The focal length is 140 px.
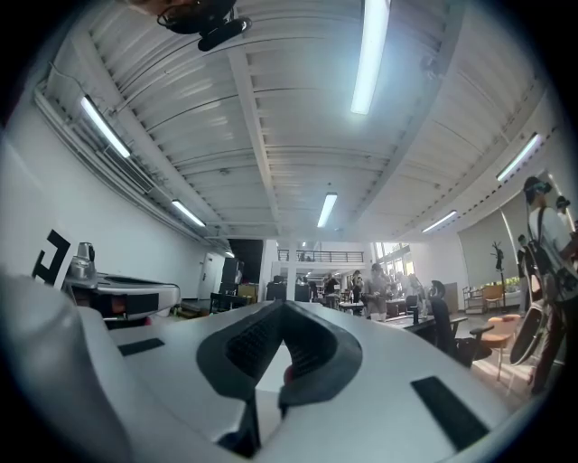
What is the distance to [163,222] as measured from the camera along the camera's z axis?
121.13 inches

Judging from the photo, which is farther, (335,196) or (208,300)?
(208,300)

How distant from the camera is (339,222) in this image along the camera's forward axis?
3448 mm

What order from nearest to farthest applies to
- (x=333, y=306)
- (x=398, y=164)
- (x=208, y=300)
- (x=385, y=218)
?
(x=398, y=164)
(x=385, y=218)
(x=333, y=306)
(x=208, y=300)

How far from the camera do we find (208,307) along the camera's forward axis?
12.312 feet

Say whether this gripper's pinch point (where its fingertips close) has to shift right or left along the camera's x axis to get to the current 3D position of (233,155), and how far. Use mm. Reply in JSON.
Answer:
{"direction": "left", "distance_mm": 768}

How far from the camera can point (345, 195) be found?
8.058 feet

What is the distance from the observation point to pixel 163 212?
283.9cm

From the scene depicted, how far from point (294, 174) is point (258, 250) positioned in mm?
3274

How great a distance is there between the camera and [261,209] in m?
3.086

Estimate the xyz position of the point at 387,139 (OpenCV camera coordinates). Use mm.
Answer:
(1311, -1217, 1306)

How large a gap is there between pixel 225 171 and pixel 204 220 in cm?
216.8

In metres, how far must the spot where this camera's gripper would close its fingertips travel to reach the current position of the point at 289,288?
3.758

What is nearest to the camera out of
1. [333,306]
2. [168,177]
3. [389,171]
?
[389,171]

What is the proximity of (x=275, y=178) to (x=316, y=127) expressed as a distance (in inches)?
41.33

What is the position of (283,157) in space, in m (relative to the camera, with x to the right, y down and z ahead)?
(-0.044, -1.093, 1.802)

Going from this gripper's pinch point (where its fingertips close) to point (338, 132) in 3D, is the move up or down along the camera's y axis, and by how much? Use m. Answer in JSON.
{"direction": "up", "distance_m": 1.285}

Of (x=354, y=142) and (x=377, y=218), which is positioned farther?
(x=377, y=218)

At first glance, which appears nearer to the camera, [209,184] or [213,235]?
[209,184]

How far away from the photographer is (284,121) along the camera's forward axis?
4.318ft

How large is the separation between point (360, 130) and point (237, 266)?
14.516 ft

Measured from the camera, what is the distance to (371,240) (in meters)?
3.985

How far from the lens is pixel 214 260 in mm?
5646

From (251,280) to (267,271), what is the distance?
743 millimetres

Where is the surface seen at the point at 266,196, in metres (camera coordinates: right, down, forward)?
(-0.387, -0.748, 2.654)

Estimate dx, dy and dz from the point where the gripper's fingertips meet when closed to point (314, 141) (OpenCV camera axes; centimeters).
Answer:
(37.2, -123.8, 142.4)

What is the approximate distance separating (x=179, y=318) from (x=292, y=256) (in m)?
3.643
